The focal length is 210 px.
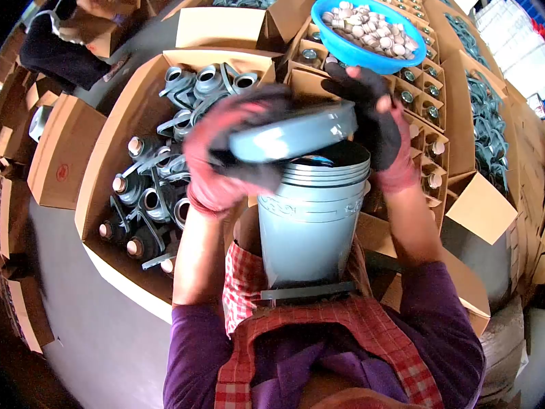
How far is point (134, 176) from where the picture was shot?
1.827ft

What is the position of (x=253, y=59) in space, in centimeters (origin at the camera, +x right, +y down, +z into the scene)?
(-6.0, -42.0, 50.5)

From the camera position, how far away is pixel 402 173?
226 millimetres

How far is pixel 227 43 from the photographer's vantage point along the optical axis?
62.8 cm

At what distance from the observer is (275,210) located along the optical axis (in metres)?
0.210

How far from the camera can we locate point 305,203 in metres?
0.196

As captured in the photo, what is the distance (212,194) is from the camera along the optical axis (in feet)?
0.627

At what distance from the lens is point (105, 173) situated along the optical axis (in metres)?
0.504

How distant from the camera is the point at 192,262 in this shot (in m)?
0.249

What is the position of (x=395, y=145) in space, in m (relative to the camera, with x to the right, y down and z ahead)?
(0.134, -0.065, 0.195)

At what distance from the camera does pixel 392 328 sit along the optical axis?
0.188m

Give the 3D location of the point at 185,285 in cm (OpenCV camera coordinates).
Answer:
(-11.9, 11.0, 25.7)
